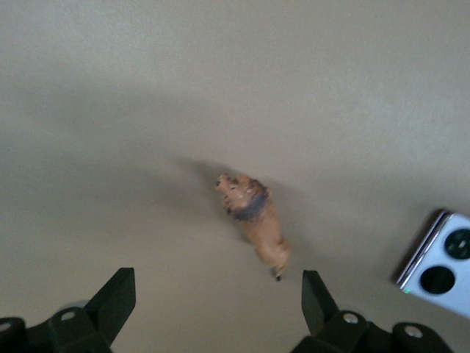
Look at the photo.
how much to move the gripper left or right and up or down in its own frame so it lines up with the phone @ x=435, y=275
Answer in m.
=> 0.194 m to the right, 0.035 m down.
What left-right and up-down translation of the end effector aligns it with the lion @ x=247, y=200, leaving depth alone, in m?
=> 0.017 m to the right, 0.046 m up.
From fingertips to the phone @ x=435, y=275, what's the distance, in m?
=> ~0.219 m.
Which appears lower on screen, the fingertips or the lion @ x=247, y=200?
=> The fingertips.
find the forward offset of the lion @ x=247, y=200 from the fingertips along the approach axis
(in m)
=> ~0.031 m.
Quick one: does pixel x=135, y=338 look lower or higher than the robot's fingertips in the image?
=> Lower.
